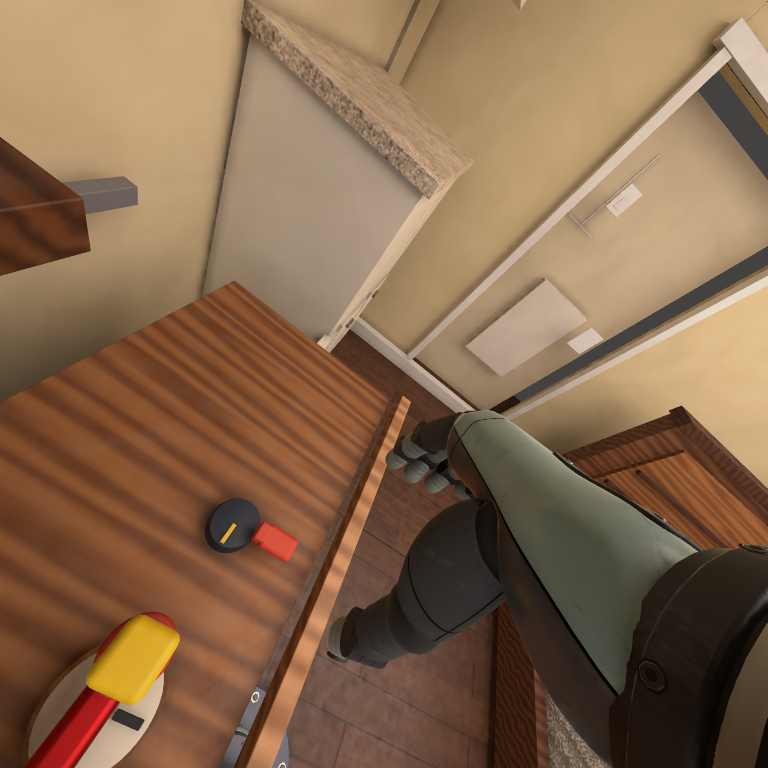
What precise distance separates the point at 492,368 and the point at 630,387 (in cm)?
90.9

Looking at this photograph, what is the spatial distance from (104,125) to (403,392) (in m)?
1.991

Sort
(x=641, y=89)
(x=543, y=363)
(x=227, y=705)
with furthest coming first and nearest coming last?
(x=543, y=363) → (x=641, y=89) → (x=227, y=705)

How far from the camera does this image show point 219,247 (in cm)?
101.6

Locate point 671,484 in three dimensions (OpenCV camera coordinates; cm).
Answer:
(168.7, 59.0, 173.4)

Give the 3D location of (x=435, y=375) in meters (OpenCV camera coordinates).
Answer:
(0.465, -0.077, 2.669)

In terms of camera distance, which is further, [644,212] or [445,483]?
[644,212]

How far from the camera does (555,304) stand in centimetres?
194.3

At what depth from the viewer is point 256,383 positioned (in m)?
0.622

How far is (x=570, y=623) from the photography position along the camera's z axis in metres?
0.057

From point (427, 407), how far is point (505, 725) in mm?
1736

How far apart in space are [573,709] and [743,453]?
3234mm

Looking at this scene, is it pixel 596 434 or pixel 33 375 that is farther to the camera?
pixel 596 434

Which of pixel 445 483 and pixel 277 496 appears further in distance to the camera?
pixel 277 496

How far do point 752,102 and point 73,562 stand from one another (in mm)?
2444

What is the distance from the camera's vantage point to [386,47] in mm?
1159

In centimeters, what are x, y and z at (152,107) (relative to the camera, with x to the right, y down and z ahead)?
(-46.2, -55.1, 58.9)

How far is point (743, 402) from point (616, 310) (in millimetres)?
974

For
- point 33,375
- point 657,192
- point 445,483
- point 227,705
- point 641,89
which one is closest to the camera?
point 445,483

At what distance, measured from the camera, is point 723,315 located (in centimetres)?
163.1

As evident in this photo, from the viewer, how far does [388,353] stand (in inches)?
94.98

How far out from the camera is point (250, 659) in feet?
1.319

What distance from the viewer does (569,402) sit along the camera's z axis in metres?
2.264
